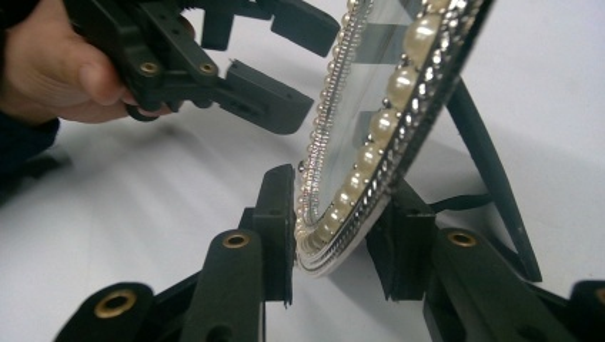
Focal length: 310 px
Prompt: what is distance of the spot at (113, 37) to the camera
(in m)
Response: 0.137

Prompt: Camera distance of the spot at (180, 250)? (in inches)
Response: 7.1

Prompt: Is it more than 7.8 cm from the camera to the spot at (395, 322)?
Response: yep

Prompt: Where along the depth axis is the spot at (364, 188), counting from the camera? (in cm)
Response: 6.8

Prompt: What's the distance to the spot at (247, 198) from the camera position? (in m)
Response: 0.198

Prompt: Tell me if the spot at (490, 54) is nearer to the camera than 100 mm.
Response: nope

